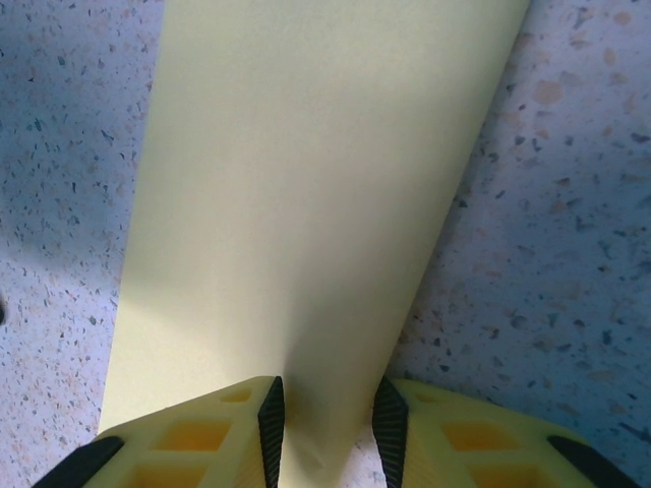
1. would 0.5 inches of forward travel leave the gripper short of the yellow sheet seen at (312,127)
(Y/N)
Y
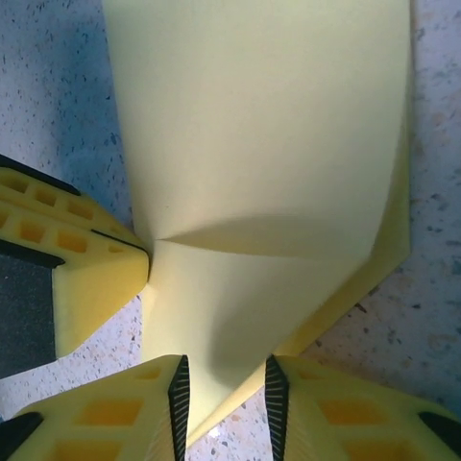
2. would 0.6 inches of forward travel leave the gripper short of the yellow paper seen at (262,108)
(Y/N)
Y
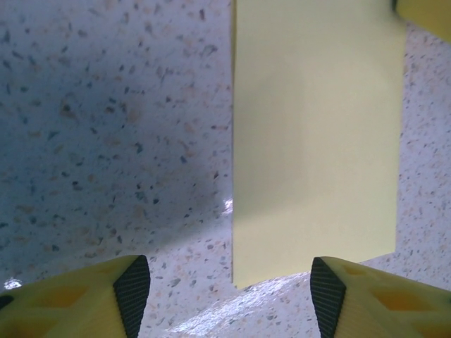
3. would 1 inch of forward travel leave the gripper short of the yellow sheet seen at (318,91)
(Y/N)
Y
